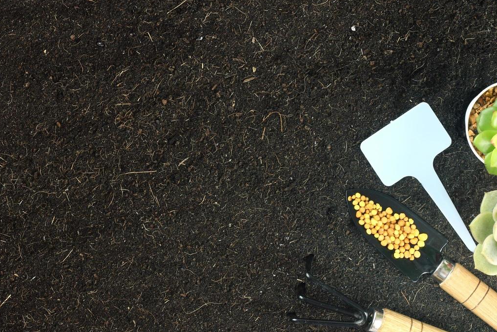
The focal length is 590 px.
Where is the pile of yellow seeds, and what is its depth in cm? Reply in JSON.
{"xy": [389, 227], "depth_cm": 43.8}
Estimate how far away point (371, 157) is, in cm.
44.3
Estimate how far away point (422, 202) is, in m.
0.447
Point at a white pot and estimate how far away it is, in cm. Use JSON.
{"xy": [470, 113], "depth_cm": 42.1}
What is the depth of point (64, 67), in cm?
46.1
